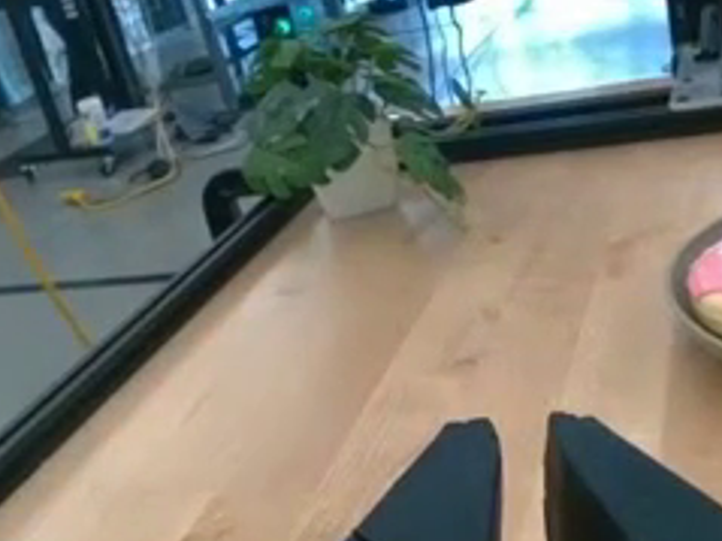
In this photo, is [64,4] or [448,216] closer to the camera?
[448,216]

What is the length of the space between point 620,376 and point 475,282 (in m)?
0.142

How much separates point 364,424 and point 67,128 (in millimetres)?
3673

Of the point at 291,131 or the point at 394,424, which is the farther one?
the point at 291,131

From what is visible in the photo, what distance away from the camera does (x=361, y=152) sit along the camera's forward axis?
66.3 cm

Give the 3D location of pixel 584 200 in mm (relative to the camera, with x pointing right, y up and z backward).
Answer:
(146, 45, -629)

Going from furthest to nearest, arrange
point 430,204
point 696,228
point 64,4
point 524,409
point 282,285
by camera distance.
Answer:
point 64,4
point 430,204
point 282,285
point 696,228
point 524,409

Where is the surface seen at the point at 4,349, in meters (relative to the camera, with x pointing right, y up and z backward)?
(-0.892, -0.197, -2.513)

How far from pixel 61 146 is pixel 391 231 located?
340.1cm

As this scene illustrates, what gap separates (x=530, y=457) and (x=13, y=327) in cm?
244.0

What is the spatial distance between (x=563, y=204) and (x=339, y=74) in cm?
17.9

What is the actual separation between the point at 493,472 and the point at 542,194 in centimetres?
58.4

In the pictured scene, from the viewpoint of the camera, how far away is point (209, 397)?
51.1 centimetres

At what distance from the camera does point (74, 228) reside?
3.300 metres

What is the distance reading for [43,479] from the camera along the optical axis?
1.574 ft

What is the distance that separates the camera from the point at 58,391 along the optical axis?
532mm

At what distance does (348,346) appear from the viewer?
1.722ft

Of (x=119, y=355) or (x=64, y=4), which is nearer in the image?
(x=119, y=355)

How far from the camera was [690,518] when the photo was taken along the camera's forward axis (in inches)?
3.02

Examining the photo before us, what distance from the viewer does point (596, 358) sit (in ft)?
1.473

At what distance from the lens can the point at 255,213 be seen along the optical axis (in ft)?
2.374

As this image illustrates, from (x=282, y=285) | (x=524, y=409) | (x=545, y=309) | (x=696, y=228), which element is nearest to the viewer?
(x=524, y=409)

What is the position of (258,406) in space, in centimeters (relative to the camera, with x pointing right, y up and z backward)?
(-5.0, -6.7, -49.1)
